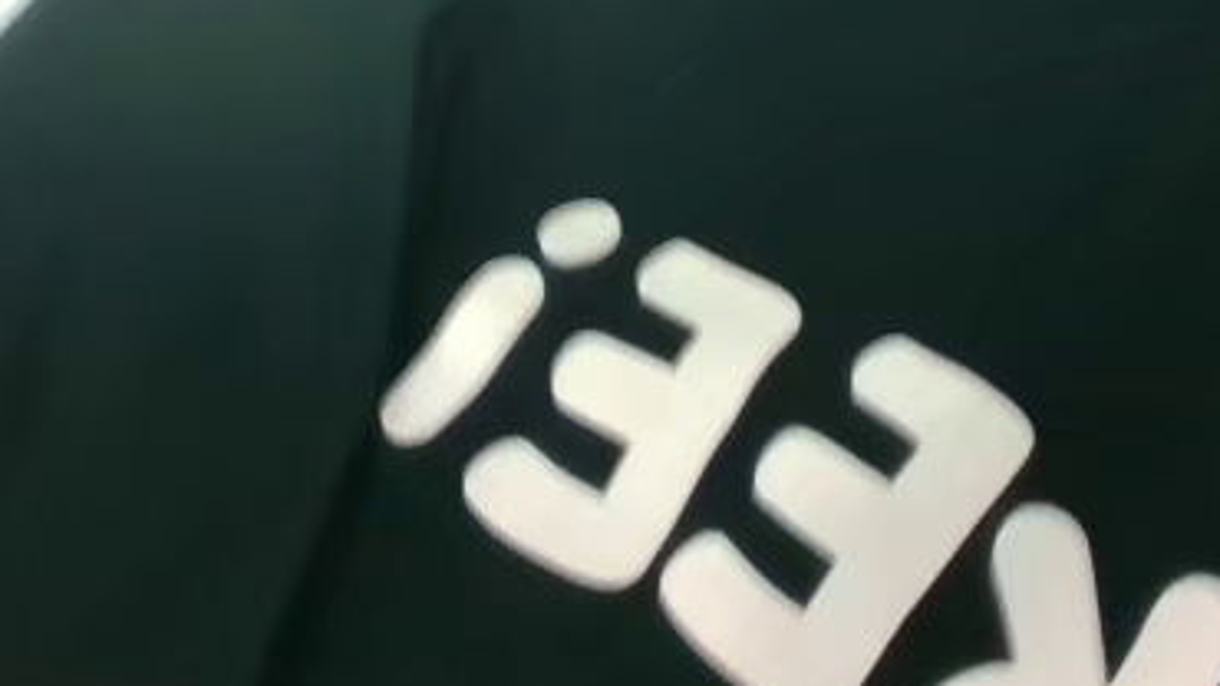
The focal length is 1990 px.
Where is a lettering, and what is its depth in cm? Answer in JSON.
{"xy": [888, 542], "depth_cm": 28.5}
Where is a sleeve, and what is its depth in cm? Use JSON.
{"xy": [199, 347], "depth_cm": 35.1}
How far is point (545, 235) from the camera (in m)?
0.338
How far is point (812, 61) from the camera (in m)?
0.339
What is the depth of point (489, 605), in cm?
30.3
